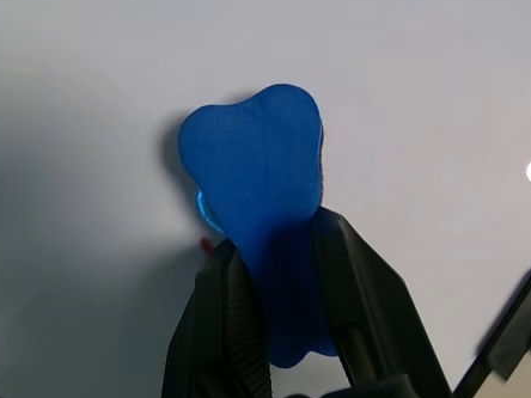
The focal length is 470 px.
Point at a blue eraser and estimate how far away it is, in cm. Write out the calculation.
Position in the image: (258, 184)
Opposite edges: (240, 101), (308, 352)
Apparent size = sqrt((308 - 240)^2 + (352 - 101)^2) = 260 px
Real size ≈ 7.3 cm
Depth = focal length * real size / apparent size = 470 * 7.3 / 260 = 13.2 cm
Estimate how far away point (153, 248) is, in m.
0.16
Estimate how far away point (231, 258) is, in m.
0.12
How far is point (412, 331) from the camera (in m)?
0.09
